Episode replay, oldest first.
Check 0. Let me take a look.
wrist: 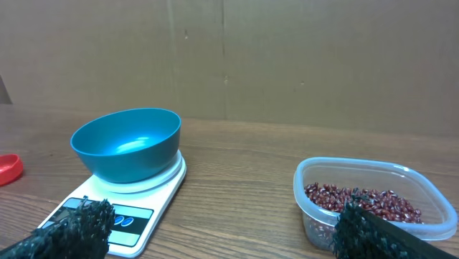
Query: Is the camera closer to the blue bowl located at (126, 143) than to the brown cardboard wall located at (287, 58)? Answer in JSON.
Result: {"result": true}
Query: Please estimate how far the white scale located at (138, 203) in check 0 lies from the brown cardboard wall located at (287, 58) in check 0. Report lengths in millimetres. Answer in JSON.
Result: {"result_mm": 437}
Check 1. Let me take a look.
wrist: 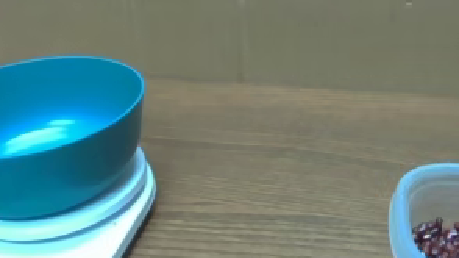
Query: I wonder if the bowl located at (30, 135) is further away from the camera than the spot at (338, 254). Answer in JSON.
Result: {"result": true}
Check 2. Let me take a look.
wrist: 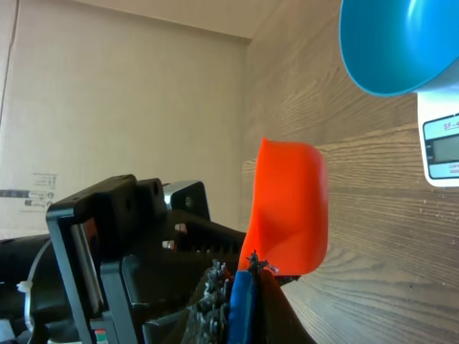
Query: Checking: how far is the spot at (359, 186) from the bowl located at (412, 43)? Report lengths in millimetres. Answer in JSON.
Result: {"result_mm": 195}
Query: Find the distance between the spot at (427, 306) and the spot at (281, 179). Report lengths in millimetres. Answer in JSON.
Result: {"result_mm": 282}
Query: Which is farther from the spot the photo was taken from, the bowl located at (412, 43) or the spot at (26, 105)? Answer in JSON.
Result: {"result": "spot at (26, 105)"}
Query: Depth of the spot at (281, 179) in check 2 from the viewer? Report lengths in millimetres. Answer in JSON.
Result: {"result_mm": 124}
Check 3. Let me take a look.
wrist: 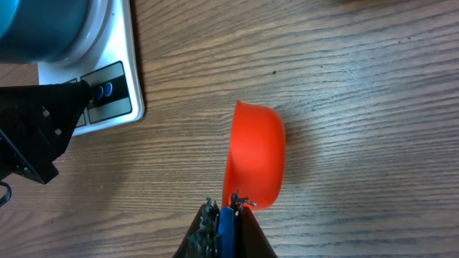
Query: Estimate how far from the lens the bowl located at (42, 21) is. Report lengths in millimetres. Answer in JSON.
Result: {"result_mm": 215}
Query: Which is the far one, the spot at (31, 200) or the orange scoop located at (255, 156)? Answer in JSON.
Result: {"result": "spot at (31, 200)"}
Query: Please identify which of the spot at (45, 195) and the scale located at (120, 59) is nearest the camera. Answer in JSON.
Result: {"result": "scale located at (120, 59)"}
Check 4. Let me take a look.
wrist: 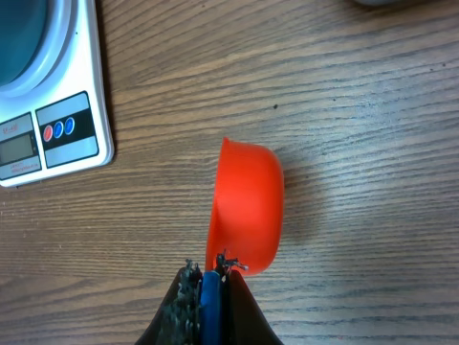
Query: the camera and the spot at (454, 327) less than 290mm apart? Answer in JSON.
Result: {"result": true}
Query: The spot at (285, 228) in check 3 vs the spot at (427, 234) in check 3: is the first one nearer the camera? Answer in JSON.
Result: {"result": false}
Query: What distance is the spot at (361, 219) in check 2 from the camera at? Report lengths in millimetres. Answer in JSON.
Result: {"result_mm": 404}
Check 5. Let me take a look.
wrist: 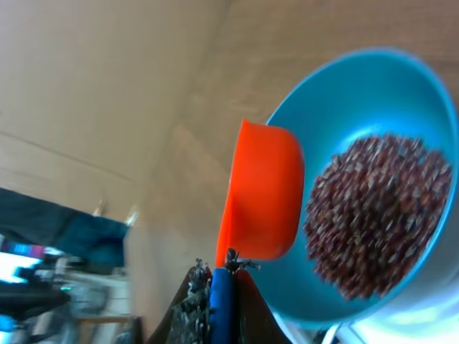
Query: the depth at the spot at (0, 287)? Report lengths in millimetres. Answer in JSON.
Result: {"result_mm": 264}
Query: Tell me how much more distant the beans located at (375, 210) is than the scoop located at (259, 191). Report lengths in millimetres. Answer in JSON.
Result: {"result_mm": 83}
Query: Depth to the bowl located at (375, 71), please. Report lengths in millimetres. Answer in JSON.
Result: {"result_mm": 191}
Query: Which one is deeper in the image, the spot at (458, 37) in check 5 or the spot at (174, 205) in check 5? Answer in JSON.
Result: {"result": "spot at (174, 205) in check 5"}
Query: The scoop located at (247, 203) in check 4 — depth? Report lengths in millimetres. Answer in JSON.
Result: {"result_mm": 134}
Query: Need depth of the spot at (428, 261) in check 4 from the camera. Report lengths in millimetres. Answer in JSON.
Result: {"result_mm": 178}
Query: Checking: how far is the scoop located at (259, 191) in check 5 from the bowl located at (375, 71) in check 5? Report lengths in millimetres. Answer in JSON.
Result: {"result_mm": 125}
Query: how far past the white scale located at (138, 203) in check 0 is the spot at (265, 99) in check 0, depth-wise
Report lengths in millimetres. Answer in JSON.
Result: {"result_mm": 269}
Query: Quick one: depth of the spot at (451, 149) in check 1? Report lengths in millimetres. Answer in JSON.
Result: {"result_mm": 486}
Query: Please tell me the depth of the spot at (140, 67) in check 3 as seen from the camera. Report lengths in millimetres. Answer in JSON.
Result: {"result_mm": 275}
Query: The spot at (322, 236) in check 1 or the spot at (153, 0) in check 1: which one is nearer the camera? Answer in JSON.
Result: {"result": "spot at (322, 236) in check 1"}
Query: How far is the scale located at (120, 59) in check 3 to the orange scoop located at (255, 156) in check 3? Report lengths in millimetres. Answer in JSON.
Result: {"result_mm": 203}
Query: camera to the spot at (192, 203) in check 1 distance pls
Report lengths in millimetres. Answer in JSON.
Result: {"result_mm": 429}
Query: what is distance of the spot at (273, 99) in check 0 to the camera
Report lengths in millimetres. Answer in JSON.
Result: {"result_mm": 596}
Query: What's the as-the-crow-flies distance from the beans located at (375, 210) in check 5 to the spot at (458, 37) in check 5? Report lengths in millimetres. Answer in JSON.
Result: {"result_mm": 170}
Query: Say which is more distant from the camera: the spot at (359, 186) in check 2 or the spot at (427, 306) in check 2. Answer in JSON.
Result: {"result": "spot at (359, 186) in check 2"}
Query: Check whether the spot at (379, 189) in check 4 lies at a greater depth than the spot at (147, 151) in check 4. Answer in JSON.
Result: {"result": false}
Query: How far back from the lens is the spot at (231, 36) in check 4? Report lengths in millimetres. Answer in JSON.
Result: {"result_mm": 229}
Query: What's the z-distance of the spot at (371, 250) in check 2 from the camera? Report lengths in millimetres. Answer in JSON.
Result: {"result_mm": 383}
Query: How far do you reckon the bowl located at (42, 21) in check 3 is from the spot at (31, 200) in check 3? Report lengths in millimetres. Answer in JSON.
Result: {"result_mm": 272}
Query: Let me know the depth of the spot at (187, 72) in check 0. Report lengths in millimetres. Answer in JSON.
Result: {"result_mm": 623}
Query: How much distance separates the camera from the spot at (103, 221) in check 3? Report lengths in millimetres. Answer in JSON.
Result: {"result_mm": 296}
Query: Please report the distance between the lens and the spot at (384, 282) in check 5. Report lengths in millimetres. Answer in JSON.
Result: {"result_mm": 186}
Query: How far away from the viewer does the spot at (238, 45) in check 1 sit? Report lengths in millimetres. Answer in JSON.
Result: {"result_mm": 628}
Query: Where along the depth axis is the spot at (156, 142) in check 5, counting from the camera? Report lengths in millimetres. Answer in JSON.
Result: {"result_mm": 959}
